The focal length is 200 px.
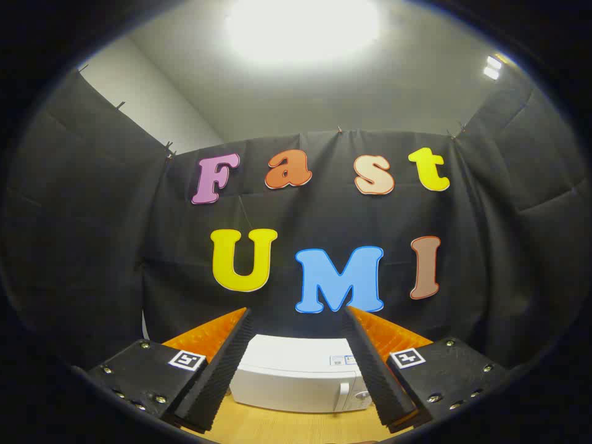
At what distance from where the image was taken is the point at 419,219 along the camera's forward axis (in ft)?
2.368

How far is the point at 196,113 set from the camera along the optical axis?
6.204ft

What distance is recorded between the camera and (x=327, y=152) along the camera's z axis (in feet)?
2.974

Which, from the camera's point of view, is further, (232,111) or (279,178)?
(232,111)

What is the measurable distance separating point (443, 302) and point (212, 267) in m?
1.016

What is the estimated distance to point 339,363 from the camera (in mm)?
405

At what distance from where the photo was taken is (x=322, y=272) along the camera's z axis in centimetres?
73.6

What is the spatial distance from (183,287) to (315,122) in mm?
2366

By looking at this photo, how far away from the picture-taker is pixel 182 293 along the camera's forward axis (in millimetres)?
788

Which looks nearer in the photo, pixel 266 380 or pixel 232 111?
pixel 266 380

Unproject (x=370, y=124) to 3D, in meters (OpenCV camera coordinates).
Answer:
(0.919, -1.404, 2.113)

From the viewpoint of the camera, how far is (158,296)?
0.784 metres

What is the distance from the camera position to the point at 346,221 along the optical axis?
30.64 inches

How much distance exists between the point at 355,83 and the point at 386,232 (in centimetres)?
190.3

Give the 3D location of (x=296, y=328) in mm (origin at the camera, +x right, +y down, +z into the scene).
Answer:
(2, 480, 688)

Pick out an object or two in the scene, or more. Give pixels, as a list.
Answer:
- bench [293, 428]

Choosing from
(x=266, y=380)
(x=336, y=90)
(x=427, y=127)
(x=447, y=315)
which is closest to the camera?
(x=266, y=380)

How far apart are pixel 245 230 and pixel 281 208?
18.9 centimetres
